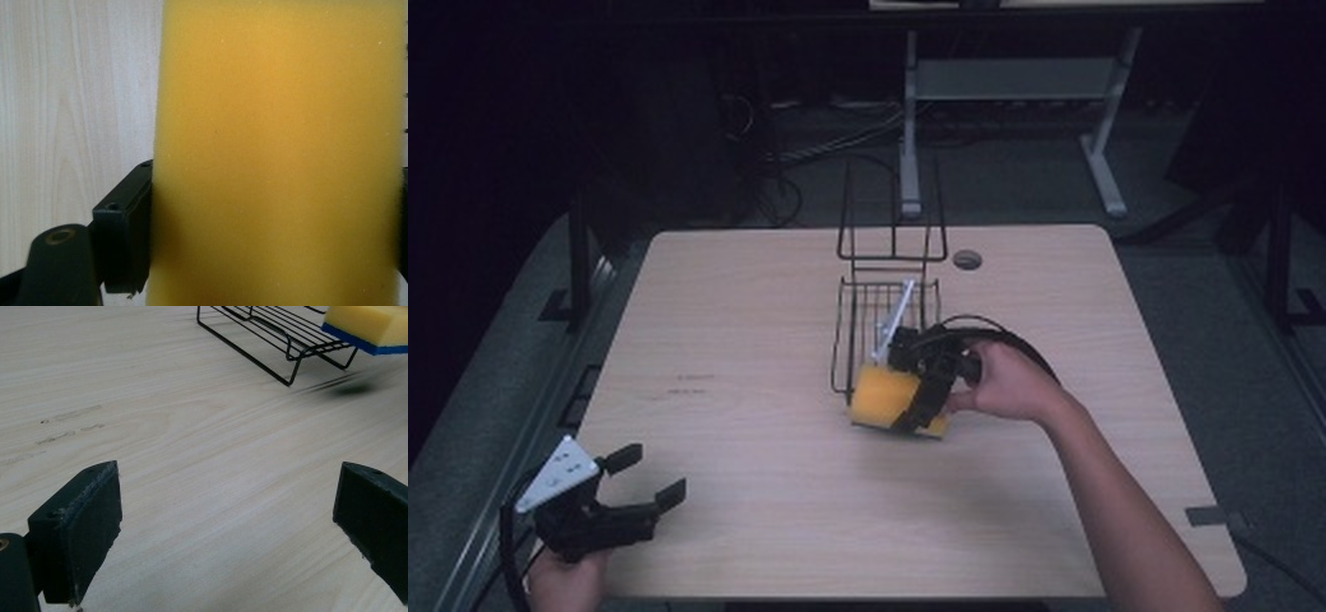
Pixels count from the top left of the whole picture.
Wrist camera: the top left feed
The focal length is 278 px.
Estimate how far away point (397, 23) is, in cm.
6.9
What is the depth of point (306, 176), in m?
0.067
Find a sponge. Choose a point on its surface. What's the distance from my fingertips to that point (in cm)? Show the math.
Where the fingertips would meet: pixel (261, 168), depth ~ 11.2 cm
Sponge: pixel (278, 152), depth ~ 6.7 cm
Forward = object depth - fingertip depth = 6.7 - 11.2 = -4.5 cm
Right of the fingertips ~ 0.1 cm
Down from the fingertips ~ -0.7 cm
Straight-line distance = sqrt(forward**2 + right**2 + down**2) = sqrt((-4.5)**2 + 0.1**2 + (-0.7)**2) = 4.6 cm
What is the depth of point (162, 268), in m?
0.074
